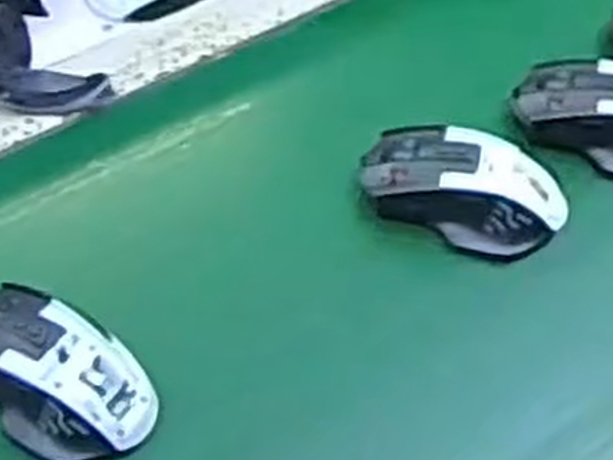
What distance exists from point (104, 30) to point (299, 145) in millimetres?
158

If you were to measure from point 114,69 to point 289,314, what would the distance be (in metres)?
0.198

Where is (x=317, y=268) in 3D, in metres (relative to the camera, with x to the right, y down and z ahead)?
(0.006, 0.023, 0.687)

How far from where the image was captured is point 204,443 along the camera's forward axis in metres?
0.593

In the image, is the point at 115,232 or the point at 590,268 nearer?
the point at 115,232

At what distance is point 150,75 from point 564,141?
0.262 m

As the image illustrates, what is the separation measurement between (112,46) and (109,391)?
283 mm

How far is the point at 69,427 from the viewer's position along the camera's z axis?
0.530 meters

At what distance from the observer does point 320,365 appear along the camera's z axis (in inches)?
26.03

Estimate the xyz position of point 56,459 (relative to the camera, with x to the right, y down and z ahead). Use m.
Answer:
(-0.122, 0.113, 0.534)

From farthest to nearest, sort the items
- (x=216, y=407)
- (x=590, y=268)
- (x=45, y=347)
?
1. (x=590, y=268)
2. (x=216, y=407)
3. (x=45, y=347)

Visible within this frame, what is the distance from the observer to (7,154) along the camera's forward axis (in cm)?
67.6

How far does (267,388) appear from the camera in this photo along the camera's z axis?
634 millimetres

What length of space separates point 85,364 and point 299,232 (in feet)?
0.628

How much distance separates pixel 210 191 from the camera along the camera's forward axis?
27.32 inches

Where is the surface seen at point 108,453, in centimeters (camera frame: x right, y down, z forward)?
(-9.7, 11.0, 54.0)

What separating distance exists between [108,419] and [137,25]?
1.067 ft

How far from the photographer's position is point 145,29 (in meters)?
0.764

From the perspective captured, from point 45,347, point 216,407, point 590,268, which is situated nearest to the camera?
point 45,347

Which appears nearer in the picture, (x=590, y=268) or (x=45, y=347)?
(x=45, y=347)

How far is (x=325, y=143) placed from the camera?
722 millimetres

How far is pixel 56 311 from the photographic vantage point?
555mm
